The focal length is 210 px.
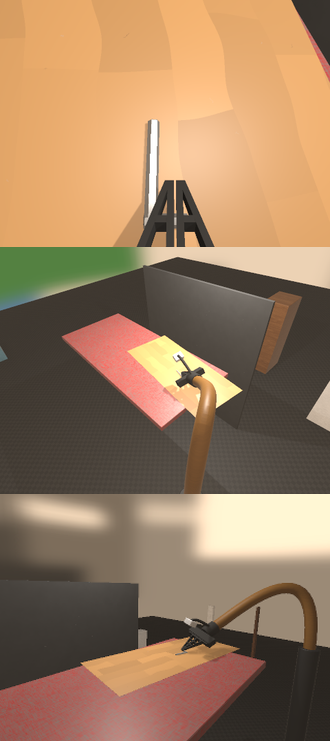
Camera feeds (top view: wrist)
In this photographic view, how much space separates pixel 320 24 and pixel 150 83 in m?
0.569

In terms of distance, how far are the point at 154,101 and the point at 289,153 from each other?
0.108 meters

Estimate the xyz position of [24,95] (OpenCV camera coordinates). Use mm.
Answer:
(-88, -18, 136)

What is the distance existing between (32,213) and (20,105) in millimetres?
65

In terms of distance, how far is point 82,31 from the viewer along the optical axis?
0.529 ft

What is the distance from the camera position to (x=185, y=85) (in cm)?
16.2

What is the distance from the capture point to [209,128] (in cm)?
15.2

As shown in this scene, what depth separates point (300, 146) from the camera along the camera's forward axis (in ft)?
0.530

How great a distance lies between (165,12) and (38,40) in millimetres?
102

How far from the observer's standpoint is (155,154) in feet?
0.429

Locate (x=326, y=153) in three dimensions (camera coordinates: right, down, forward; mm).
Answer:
(126, 24, 164)

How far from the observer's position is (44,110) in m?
0.135

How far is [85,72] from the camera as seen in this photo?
150 mm

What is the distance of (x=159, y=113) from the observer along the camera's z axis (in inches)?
5.87

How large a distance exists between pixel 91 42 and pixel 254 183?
15.4 centimetres

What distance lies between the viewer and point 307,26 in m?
0.541

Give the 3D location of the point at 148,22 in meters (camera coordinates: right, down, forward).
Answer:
(-0.013, -0.084, 0.177)
